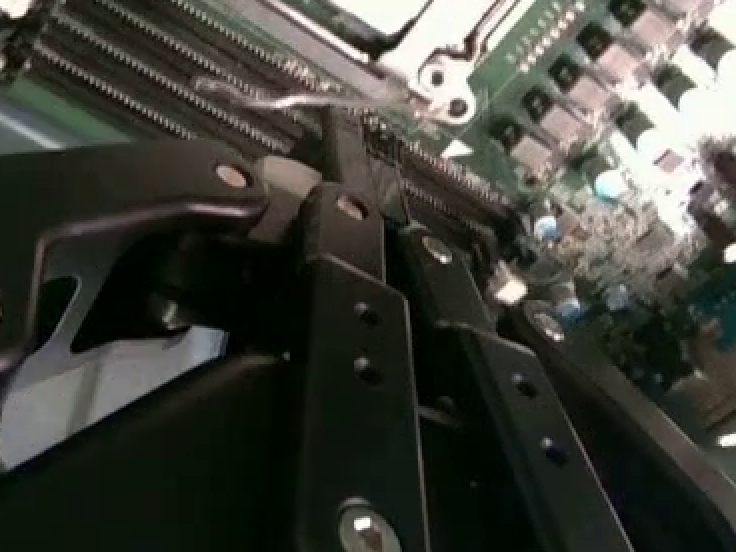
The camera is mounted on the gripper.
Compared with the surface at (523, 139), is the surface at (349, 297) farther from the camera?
no
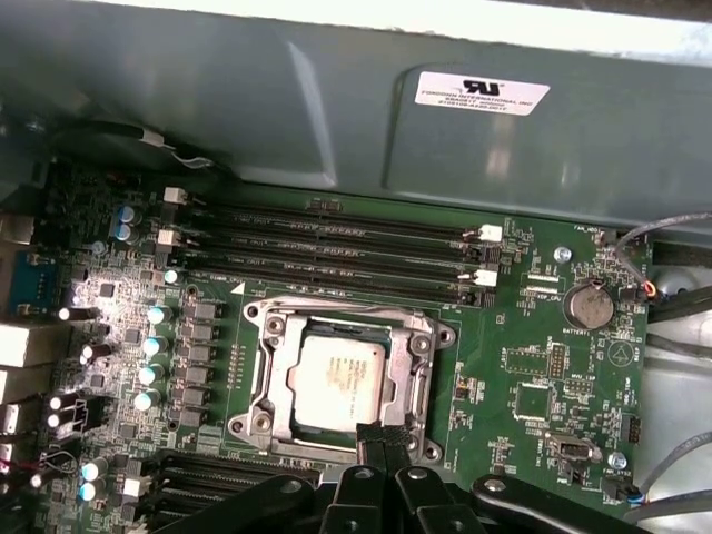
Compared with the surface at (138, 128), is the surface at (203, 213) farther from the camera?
yes
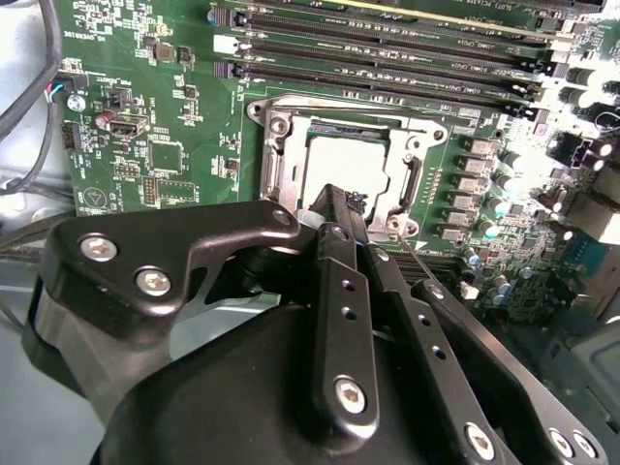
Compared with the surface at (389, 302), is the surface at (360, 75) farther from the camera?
yes
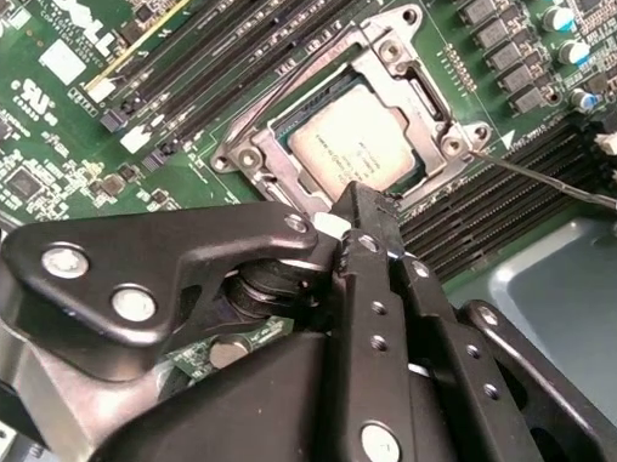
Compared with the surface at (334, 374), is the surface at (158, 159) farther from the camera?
yes
